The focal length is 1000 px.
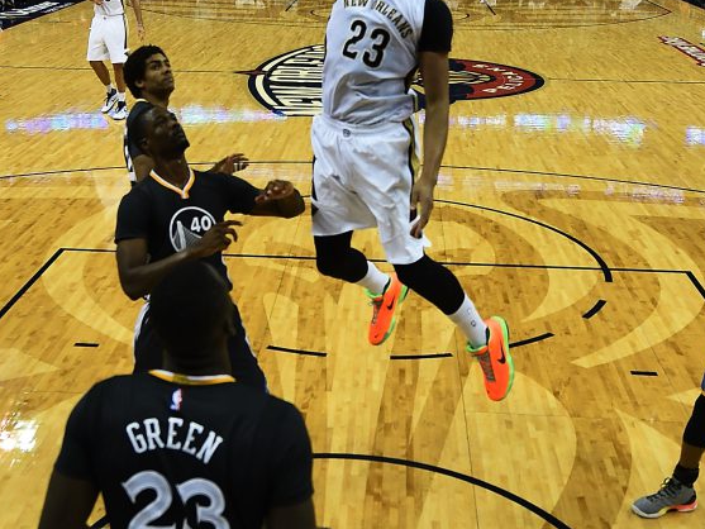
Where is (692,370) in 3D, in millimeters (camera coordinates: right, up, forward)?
(1788, -555, 5219)

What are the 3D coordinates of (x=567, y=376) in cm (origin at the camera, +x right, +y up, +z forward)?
(111, -58, 516)

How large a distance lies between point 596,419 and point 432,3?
2.21 meters

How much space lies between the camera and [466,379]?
513cm

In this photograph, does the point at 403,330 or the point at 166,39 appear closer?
the point at 403,330

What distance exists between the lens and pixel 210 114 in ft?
35.4

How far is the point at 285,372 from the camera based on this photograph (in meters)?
5.20

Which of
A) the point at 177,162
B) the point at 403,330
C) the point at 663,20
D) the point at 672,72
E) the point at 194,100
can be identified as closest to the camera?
the point at 177,162

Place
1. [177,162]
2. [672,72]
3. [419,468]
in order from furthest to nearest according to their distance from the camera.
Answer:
[672,72] > [419,468] > [177,162]

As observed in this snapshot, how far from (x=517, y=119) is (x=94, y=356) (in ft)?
21.5

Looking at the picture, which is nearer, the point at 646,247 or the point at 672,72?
the point at 646,247

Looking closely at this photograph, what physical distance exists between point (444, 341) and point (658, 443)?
1409 mm

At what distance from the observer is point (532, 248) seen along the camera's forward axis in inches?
273

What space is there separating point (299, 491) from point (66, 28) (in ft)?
54.0

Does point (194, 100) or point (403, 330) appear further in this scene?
point (194, 100)

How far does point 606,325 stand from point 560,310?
316 mm

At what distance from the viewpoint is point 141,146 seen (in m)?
3.62

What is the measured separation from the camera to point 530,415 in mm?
4780

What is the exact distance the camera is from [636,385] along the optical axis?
199 inches

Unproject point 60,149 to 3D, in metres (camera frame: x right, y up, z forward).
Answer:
(-2.70, 1.06, 9.38)

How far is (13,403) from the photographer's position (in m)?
4.86

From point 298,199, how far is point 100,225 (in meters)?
4.08

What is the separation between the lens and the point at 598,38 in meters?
16.4
